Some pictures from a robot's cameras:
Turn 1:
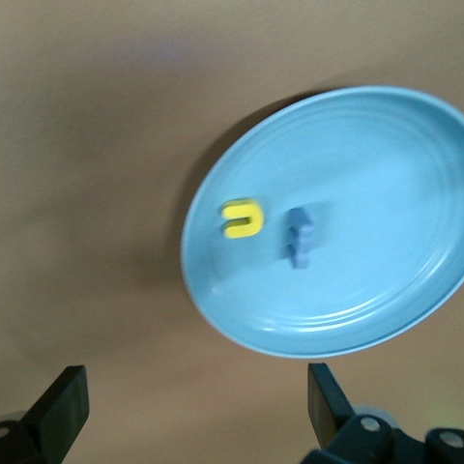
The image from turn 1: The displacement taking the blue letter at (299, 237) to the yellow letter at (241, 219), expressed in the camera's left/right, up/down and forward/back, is 3.7cm to the left, 1.1cm up and 0.0cm forward.
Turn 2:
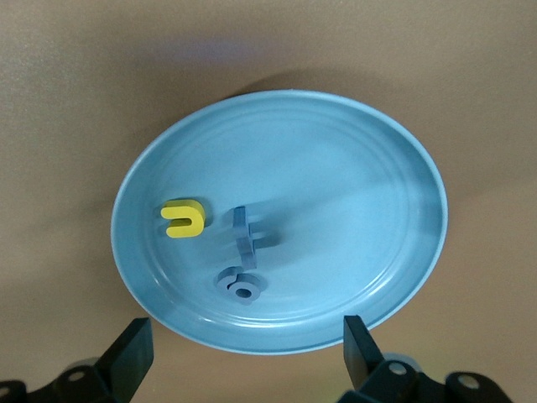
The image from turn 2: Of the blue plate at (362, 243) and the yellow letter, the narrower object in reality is the yellow letter.
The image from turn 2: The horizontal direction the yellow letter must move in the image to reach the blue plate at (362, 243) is right.
